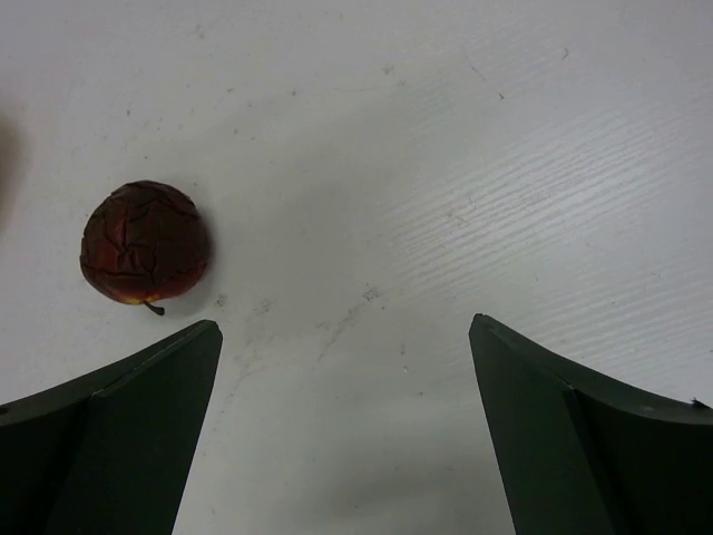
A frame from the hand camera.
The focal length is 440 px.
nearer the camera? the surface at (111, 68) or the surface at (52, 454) surface at (52, 454)
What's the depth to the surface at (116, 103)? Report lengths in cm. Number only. 31.5
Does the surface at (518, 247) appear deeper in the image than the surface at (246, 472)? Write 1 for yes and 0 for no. 0
